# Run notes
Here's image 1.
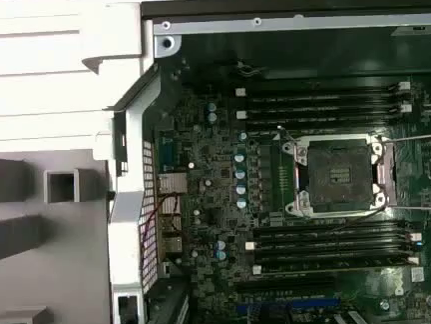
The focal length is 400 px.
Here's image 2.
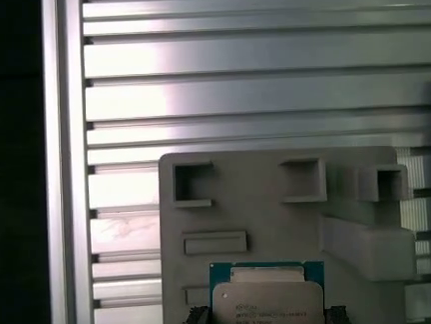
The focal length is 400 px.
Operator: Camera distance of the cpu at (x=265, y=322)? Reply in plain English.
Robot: Estimated at 14.8 cm.
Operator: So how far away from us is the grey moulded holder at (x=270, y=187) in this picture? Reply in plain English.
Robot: Roughly 35.4 cm from the viewpoint.
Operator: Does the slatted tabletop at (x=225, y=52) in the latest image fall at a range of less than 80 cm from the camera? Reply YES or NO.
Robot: YES
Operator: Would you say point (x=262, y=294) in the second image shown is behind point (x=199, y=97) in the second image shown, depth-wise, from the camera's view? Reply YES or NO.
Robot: NO
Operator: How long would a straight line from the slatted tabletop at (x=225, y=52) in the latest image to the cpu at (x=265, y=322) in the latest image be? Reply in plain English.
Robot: Roughly 27.5 cm.
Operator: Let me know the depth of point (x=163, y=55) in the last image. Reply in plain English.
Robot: 37.1 cm.
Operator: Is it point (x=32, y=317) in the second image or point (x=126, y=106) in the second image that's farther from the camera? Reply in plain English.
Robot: Point (x=32, y=317) in the second image is the farther one.
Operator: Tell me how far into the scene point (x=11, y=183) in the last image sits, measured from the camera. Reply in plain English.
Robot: Maybe 120.0 cm.
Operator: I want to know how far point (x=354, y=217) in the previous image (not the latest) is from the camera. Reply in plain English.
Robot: 35.4 cm, roughly.
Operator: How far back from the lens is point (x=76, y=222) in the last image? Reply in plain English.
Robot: Its depth is about 36.2 cm.
